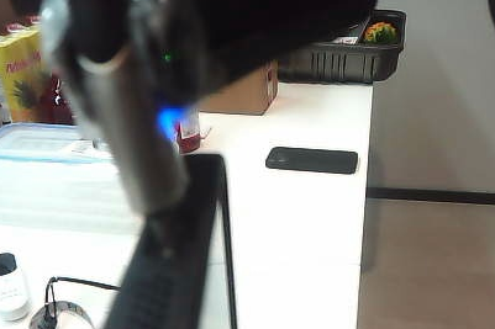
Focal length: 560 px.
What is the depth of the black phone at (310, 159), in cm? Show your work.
Physical size ≈ 16.3 cm
Edges: (267, 157), (357, 163)
Size in pixels = √((357 - 267)² + (163 - 157)²) = 90 px
Distance from the camera = focal length · physical size / size in pixels = 560 · 16.3 / 90 = 101.4 cm
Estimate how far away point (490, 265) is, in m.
1.936
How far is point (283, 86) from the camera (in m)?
1.444
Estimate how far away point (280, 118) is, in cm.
123.8
